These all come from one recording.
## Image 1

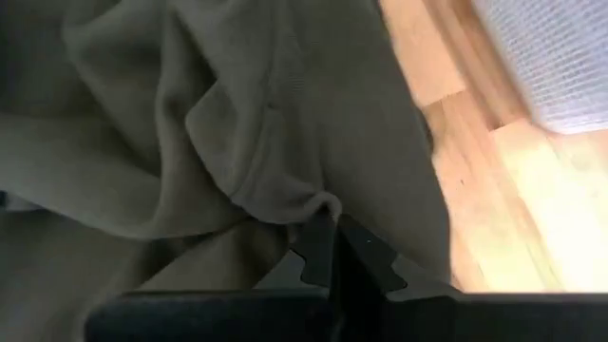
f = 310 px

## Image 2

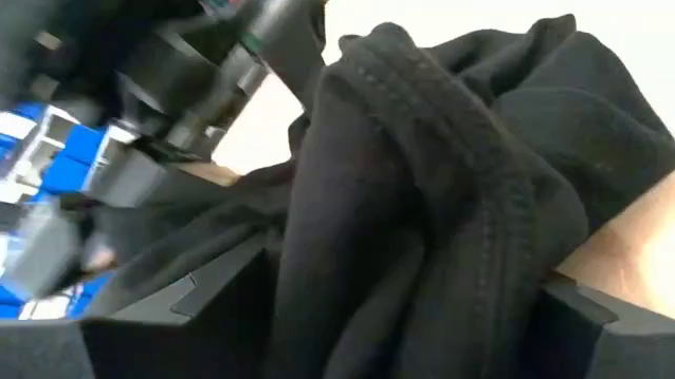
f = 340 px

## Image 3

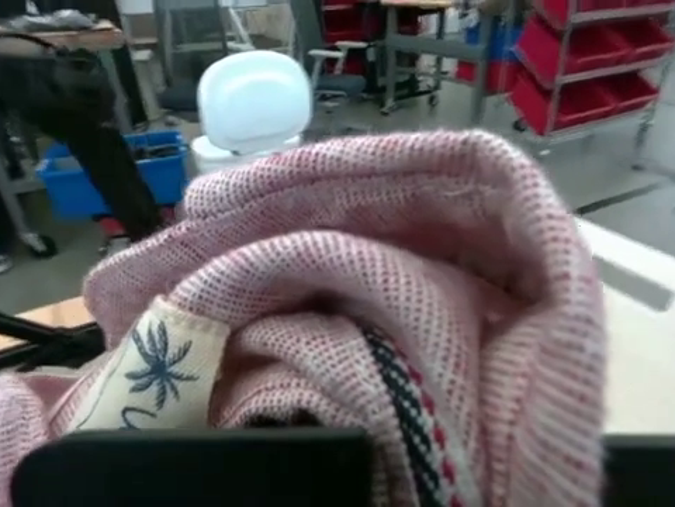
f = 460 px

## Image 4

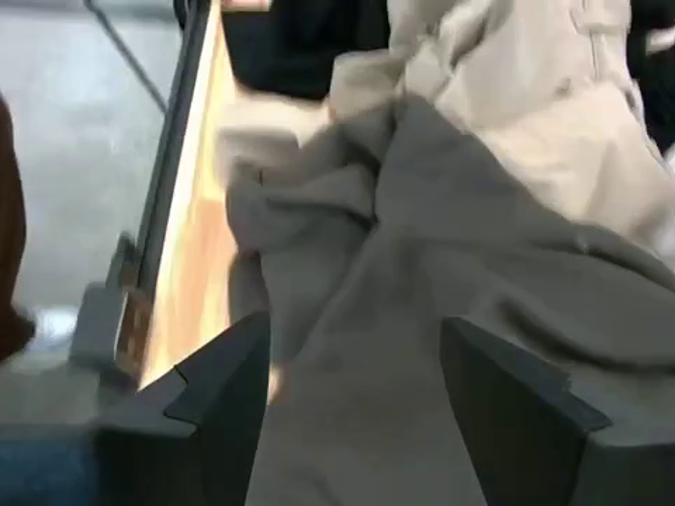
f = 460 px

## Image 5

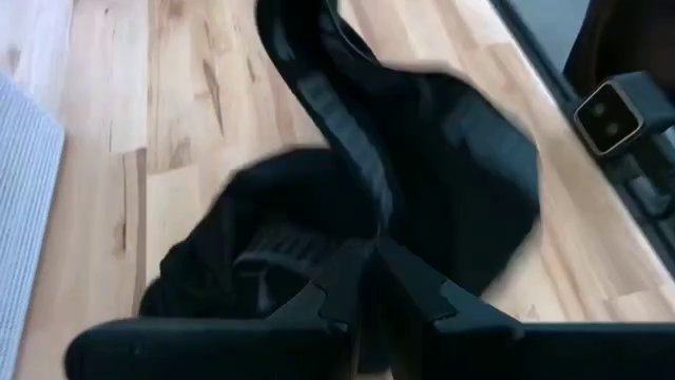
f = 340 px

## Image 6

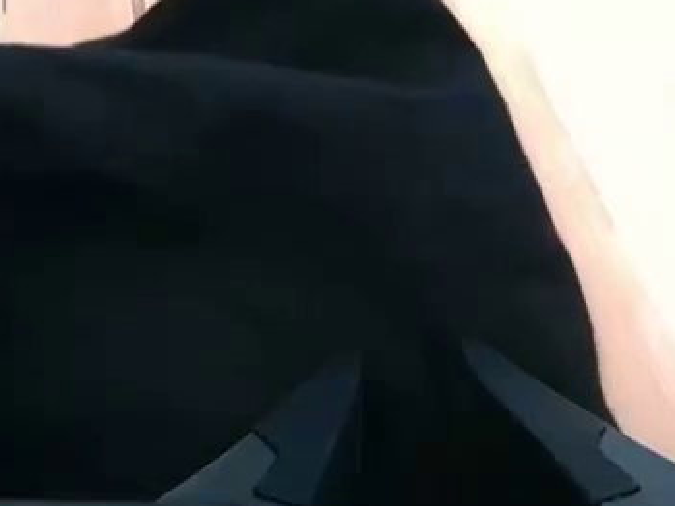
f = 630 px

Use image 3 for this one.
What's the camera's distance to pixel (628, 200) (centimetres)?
276.5
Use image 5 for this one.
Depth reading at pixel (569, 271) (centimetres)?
23.8
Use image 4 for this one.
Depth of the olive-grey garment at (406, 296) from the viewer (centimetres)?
24.3
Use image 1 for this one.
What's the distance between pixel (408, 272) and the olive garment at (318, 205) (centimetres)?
5.4
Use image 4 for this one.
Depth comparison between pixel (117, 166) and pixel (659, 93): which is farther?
pixel (117, 166)
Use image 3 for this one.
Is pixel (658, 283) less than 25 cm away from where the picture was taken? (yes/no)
No
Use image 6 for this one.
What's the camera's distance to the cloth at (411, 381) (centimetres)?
11.0
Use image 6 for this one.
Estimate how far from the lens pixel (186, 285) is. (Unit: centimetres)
12.5
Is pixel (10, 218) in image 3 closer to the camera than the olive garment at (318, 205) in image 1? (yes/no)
No
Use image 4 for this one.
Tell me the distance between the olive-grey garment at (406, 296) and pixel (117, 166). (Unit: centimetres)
119.0
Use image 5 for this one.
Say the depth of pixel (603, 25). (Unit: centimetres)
56.5
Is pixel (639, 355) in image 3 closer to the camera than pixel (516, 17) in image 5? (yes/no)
No
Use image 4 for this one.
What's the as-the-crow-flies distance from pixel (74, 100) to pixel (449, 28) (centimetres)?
133.3
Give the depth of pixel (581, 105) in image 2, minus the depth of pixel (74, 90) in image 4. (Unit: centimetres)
-122.1
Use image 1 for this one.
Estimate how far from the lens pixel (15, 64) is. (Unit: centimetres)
13.4
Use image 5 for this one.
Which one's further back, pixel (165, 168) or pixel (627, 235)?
pixel (165, 168)
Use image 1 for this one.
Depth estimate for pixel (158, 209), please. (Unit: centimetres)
11.6
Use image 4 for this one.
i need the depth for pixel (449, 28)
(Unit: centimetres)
32.2
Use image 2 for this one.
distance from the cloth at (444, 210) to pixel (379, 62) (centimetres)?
3.4
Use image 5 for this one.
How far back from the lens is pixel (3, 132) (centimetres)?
25.0
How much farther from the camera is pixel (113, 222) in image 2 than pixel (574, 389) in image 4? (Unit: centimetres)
4.1
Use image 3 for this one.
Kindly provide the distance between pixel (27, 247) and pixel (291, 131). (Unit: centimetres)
164.3
